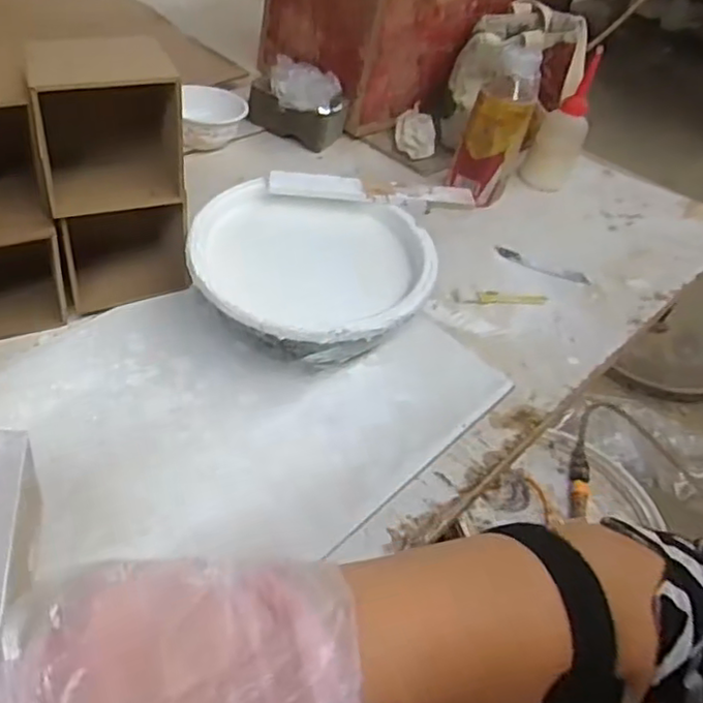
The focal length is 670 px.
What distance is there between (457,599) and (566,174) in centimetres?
77.7

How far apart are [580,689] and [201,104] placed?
0.76 m

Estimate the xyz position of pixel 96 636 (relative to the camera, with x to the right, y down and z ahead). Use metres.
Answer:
(-0.077, 0.084, 0.201)

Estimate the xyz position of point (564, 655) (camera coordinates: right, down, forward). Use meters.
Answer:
(0.077, 0.112, 0.279)

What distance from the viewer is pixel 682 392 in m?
1.63

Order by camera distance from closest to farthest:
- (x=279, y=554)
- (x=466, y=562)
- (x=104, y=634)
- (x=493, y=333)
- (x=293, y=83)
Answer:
(x=104, y=634) → (x=466, y=562) → (x=279, y=554) → (x=493, y=333) → (x=293, y=83)

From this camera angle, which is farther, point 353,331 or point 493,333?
point 493,333

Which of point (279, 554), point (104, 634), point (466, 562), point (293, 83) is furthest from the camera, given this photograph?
point (293, 83)

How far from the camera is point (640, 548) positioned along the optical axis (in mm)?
327

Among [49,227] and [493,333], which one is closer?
[49,227]

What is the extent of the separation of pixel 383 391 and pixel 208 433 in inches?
6.35

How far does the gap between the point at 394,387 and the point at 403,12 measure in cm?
50.7

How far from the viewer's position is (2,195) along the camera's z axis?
1.630 ft

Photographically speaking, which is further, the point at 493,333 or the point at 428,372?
the point at 493,333

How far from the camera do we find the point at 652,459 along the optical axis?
136.7 cm

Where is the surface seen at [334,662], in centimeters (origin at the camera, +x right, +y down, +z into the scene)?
(-0.7, 9.6, 22.3)

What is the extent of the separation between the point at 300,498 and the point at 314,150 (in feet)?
1.73

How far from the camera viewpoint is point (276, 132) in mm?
887

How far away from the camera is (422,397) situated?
0.61 metres

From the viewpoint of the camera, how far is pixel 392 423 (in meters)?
0.58

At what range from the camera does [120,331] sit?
1.934 feet

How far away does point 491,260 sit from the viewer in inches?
30.88

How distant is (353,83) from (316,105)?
80 millimetres
